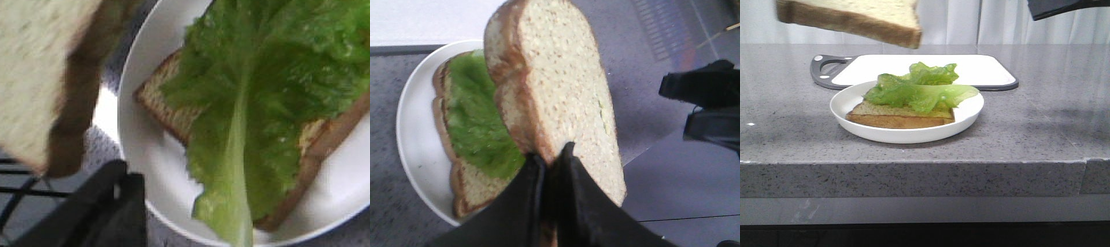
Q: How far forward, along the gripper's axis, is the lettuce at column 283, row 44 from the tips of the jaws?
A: 13.9 cm
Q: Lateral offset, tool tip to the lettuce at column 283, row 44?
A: Right 0.8 cm
